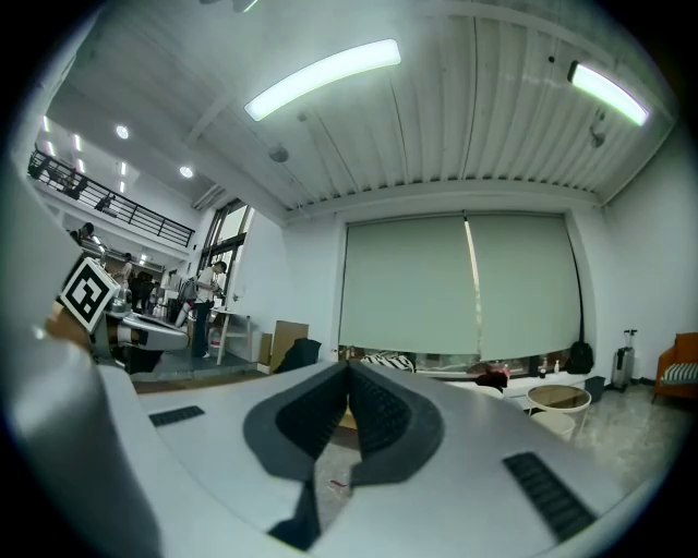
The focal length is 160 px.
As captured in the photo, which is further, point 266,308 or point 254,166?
point 266,308

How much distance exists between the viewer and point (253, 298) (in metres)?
2.678

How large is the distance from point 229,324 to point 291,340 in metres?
1.668

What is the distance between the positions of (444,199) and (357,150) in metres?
1.273

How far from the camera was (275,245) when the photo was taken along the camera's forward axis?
2.776m

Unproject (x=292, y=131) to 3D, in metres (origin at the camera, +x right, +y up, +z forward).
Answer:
(-0.630, 1.580, 1.327)

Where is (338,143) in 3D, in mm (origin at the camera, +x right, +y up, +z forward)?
(-150, 1514, 1503)

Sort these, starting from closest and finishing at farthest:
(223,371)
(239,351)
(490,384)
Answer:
(490,384) → (223,371) → (239,351)

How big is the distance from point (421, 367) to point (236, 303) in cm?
341.6

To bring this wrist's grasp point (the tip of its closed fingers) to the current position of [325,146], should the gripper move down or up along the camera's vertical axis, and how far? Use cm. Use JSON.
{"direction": "up", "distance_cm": 156.0}

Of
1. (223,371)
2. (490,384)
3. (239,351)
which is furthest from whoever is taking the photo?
(239,351)

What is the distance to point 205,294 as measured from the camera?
7.201ft

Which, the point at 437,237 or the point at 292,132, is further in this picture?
the point at 437,237

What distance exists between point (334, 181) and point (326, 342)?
2.169m

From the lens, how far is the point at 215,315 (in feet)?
8.386

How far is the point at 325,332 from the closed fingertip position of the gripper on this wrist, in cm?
204.5

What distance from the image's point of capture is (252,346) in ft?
7.182

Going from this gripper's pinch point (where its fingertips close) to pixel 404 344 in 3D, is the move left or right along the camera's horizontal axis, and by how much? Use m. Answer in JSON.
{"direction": "right", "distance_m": 0.628}

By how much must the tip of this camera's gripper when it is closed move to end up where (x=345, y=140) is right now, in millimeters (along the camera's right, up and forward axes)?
(-69, 1572, 1352)

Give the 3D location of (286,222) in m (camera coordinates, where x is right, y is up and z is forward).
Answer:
(-1.179, 1.019, 2.728)

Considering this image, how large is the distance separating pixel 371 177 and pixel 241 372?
329.2 centimetres

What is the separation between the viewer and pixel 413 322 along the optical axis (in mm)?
1859

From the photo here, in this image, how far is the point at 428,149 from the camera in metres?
1.440

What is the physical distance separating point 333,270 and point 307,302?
58.0 centimetres

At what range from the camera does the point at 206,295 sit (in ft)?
7.238

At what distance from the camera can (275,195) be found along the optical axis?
2.373 meters
